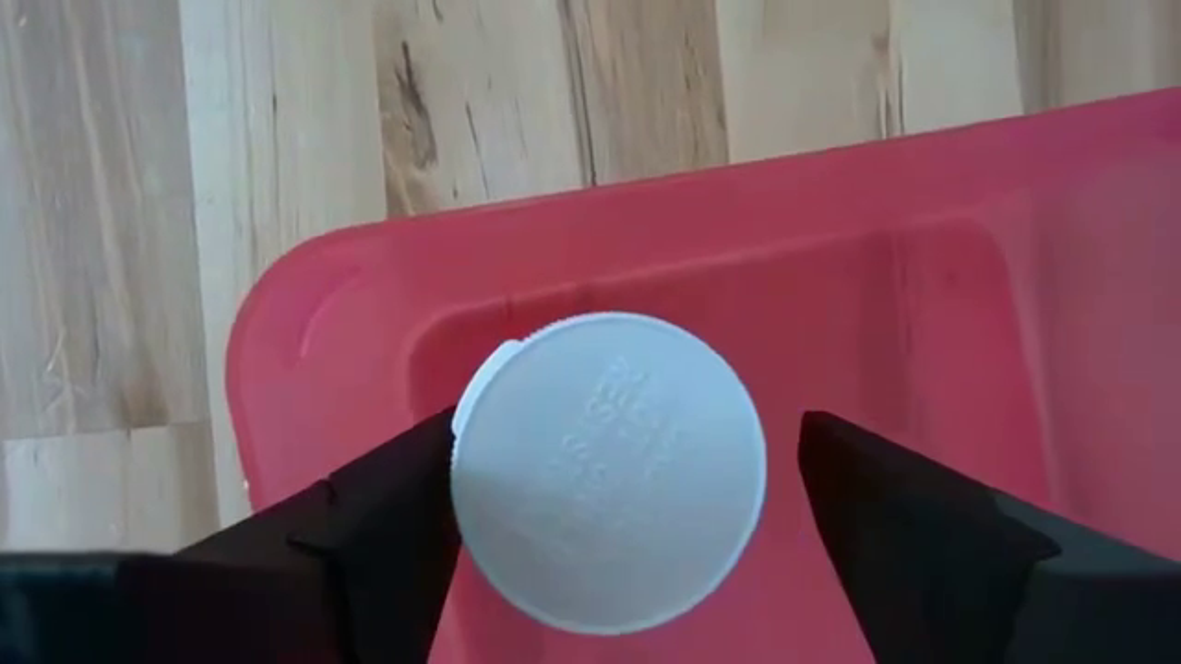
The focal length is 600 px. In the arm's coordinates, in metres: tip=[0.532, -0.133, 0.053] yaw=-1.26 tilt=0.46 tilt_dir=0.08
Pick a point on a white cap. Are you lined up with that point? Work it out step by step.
White cap: pixel (462, 434)
Going straight down, the gripper lands at: (650, 441)
Offset right in the picture: about -0.031 m
Offset up in the picture: about 0.003 m
Picture right, in the arm's axes = (cos(yaw), sin(yaw)) = (cos(-1.26), sin(-1.26)) = (0.306, -0.952)
Picture up, in the arm's axes = (-sin(yaw), cos(yaw)) = (0.952, 0.306)
Move = offset right * picture right + offset up * picture up = -0.031 * (0.306, -0.952) + 0.003 * (0.952, 0.306) = (-0.007, 0.030) m
Target = tip + move = (0.532, -0.133) + (-0.007, 0.030) = (0.525, -0.103) m
Distance to move = sqrt((-0.007)^2 + 0.030^2) = 0.031 m
Lined up (within 0.02 m)? 0.031 >= 0.02, so no
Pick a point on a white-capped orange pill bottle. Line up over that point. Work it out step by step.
White-capped orange pill bottle: pixel (609, 469)
Going straight down, the gripper lands at: (650, 441)
Offset right in the picture: about -0.010 m
Offset up in the picture: about -0.002 m
Picture right, in the arm's axes = (cos(yaw), sin(yaw)) = (cos(-1.26), sin(-1.26)) = (0.306, -0.952)
Picture up, in the arm's axes = (-sin(yaw), cos(yaw)) = (0.952, 0.306)
Move = offset right * picture right + offset up * picture up = -0.010 * (0.306, -0.952) + (-0.002) * (0.952, 0.306) = (-0.005, 0.009) m
Target = tip + move = (0.532, -0.133) + (-0.005, 0.009) = (0.527, -0.124) m
Distance to move = sqrt((-0.005)^2 + 0.009^2) = 0.010 m
Lined up before the move (within 0.02 m)? 0.010 < 0.02, so yes
